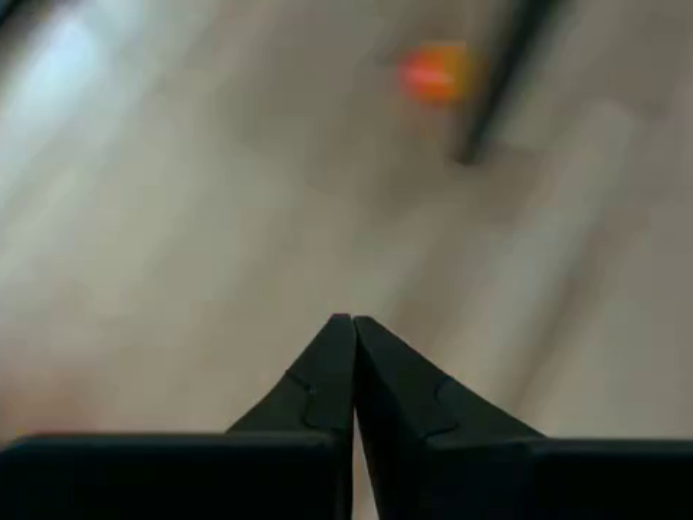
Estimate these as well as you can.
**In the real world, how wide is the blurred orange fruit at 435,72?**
~42 mm.

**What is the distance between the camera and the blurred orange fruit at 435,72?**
~263 mm.

